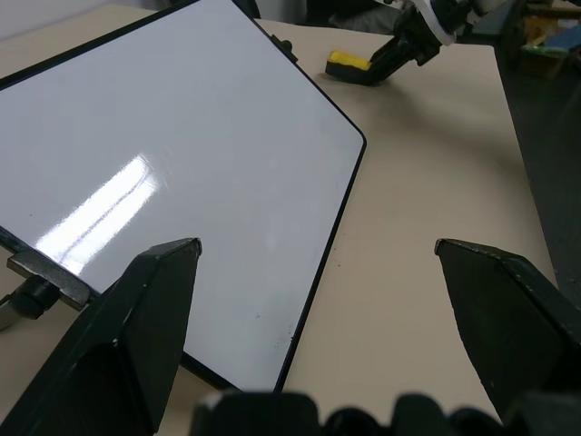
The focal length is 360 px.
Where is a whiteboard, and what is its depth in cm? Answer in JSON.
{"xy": [182, 172], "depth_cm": 20.6}
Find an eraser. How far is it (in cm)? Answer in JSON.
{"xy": [350, 63], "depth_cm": 45.7}
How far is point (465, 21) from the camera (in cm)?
36.7
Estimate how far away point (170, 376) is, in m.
0.077
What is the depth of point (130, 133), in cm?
19.4
